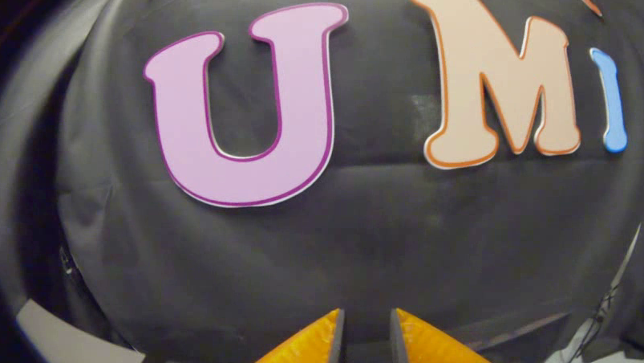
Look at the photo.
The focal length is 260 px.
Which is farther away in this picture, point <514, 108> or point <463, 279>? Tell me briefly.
Point <463, 279> is farther.
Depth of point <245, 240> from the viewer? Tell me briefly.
Estimated at 14.3 inches.
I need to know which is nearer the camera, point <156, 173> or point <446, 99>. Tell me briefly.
Point <446, 99> is nearer the lens.
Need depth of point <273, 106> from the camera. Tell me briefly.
Approximately 12.4 inches.
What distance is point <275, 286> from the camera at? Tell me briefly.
14.8 inches from the camera.
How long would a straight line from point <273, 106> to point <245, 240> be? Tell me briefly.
I'd say 8.4 inches.
